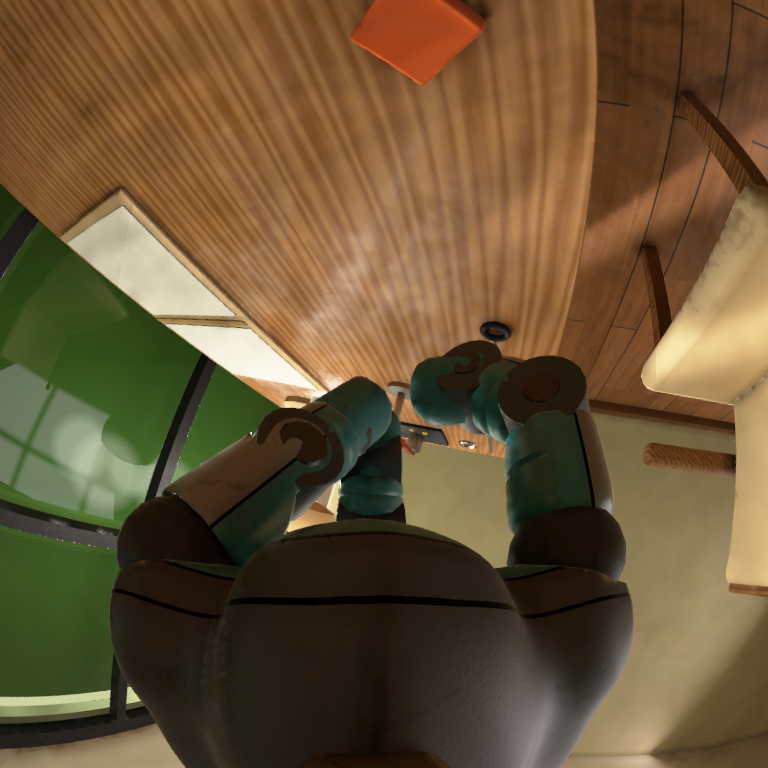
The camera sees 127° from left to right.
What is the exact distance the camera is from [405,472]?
2444mm

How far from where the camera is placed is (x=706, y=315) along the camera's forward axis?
0.446 m

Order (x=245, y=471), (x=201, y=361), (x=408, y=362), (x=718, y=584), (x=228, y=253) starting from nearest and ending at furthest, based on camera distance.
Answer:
(x=245, y=471) < (x=228, y=253) < (x=408, y=362) < (x=201, y=361) < (x=718, y=584)

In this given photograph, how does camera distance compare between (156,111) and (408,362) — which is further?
(408,362)

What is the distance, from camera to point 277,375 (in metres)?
0.796

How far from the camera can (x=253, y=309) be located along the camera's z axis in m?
0.522

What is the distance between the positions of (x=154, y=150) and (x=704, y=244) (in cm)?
140.7

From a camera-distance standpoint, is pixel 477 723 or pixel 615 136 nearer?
pixel 477 723

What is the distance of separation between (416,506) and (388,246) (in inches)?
88.38

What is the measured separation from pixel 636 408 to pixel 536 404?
2.443 metres

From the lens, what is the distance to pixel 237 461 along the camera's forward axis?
6.7 cm

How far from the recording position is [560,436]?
0.214 ft

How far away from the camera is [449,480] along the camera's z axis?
232.3 cm

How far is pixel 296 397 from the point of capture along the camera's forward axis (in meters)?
0.975

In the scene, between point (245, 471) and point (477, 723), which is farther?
point (245, 471)

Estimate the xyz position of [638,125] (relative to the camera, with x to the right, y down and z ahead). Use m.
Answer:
(0.654, -0.665, 0.539)

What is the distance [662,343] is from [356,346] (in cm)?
70.2

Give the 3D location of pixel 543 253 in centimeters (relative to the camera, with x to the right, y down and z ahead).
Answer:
(13.4, -11.0, 25.6)

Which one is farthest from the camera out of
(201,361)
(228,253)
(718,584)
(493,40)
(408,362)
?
(718,584)

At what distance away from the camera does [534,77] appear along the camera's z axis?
0.128 metres

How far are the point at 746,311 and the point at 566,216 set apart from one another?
554mm

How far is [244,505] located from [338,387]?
57mm

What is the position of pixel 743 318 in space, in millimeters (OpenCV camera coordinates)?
(678, -123, 391)
